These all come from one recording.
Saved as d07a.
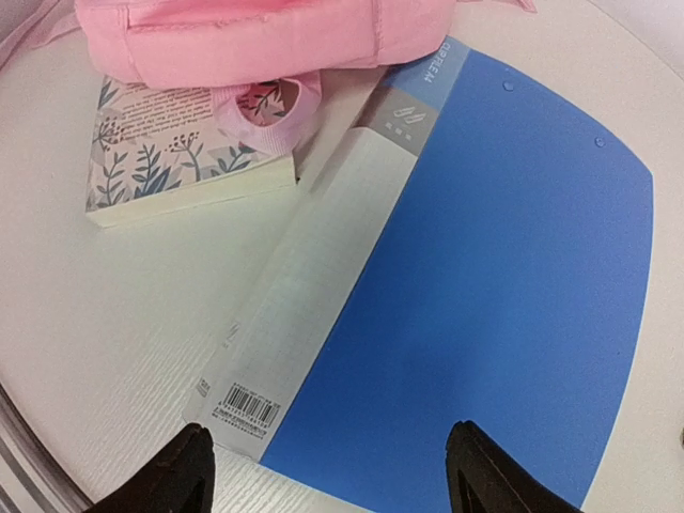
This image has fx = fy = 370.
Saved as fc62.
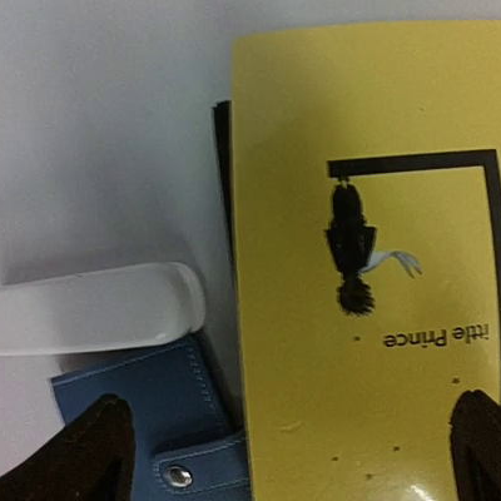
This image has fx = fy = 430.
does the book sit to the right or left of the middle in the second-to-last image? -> left
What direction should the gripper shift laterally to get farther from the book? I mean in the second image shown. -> left
